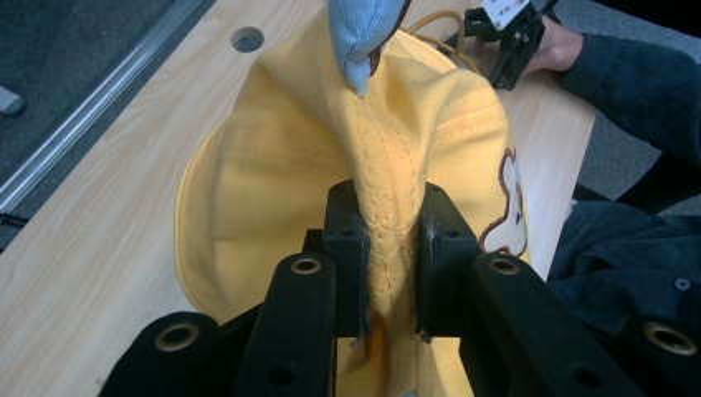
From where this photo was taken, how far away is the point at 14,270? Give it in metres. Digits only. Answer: 0.418
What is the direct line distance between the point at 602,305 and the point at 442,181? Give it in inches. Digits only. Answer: 16.7
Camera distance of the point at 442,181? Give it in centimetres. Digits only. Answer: 13.5
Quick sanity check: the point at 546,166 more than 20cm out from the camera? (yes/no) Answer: yes
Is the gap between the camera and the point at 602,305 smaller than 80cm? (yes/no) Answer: yes
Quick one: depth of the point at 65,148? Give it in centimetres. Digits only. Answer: 112.6
